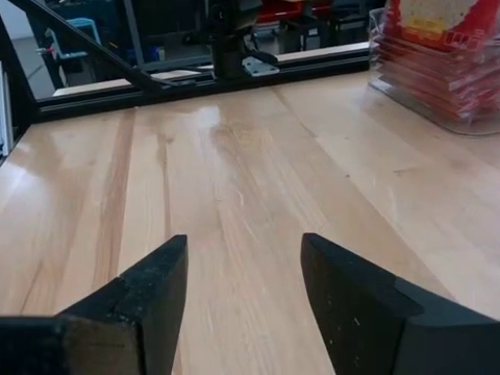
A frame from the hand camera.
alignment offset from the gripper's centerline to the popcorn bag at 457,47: right: 0.255m; up: 0.072m
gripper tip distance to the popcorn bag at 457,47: 0.399m
